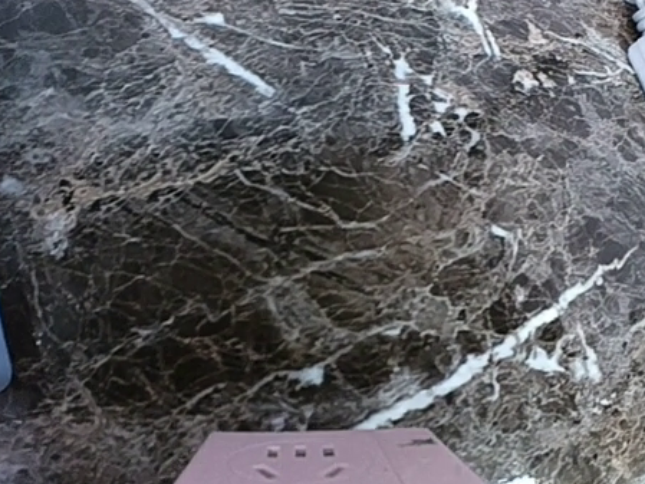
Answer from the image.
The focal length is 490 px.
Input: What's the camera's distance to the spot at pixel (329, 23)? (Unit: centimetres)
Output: The spot at pixel (329, 23) sits about 19.2 cm away.
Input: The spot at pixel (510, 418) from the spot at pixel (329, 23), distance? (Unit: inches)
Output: About 6.8 in apart.
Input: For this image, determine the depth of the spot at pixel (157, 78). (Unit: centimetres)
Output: Roughly 16.7 cm.
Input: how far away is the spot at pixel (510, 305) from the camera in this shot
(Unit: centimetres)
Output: 18.2 cm.
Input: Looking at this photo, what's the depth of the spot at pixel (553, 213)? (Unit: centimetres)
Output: The depth is 20.0 cm.
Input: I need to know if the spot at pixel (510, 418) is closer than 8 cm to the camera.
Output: No
